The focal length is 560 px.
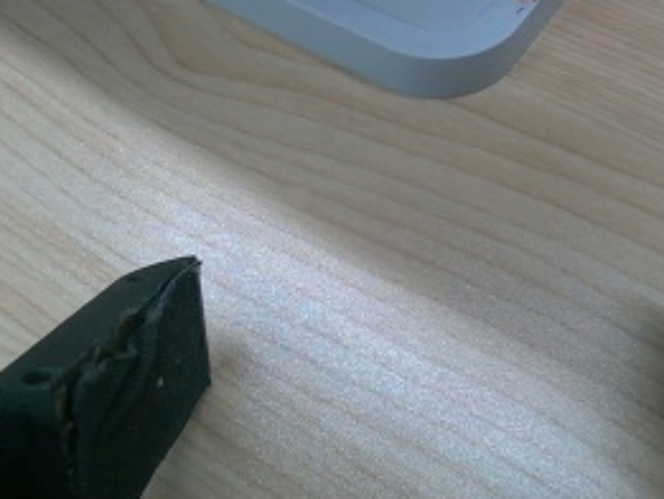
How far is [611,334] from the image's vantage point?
9.6 cm

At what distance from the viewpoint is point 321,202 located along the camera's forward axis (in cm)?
11.6

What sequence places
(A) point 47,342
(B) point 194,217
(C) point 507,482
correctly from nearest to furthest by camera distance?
(A) point 47,342 → (C) point 507,482 → (B) point 194,217

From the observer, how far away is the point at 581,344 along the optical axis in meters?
0.10

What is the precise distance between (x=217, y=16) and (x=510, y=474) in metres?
0.13

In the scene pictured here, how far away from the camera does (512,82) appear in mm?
126

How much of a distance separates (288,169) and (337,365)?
45mm

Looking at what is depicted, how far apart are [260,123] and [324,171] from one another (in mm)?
20

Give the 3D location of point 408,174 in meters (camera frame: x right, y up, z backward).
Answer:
(0.017, 0.016, -0.117)

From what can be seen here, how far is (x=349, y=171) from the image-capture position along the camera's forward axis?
119 millimetres

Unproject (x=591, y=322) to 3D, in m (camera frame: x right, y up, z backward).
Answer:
(0.048, -0.013, -0.098)

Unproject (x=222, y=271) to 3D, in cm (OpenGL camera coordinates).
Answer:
(-2.1, -0.4, -11.2)

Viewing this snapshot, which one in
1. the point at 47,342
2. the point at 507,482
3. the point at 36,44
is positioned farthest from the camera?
the point at 36,44

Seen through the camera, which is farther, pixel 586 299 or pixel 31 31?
pixel 31 31

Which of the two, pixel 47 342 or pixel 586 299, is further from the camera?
pixel 586 299

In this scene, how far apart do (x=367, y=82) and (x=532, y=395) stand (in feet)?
0.26

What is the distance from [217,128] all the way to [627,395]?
100 millimetres

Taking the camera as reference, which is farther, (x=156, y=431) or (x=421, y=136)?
(x=421, y=136)

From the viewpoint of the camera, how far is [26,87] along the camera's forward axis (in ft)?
0.46

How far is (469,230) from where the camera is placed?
10.9 centimetres

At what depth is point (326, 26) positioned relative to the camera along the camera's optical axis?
0.13 meters

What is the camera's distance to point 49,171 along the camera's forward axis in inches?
5.03
